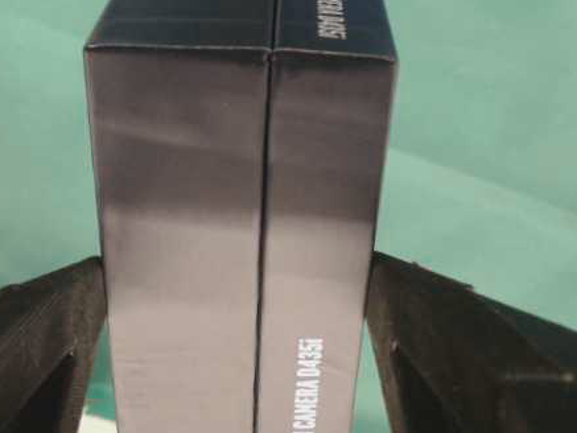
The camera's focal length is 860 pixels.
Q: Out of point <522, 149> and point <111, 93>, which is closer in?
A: point <111, 93>
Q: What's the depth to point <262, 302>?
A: 14.5 centimetres
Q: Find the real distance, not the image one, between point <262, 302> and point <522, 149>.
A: 38.4 centimetres
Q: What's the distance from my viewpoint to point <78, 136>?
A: 52.4 centimetres
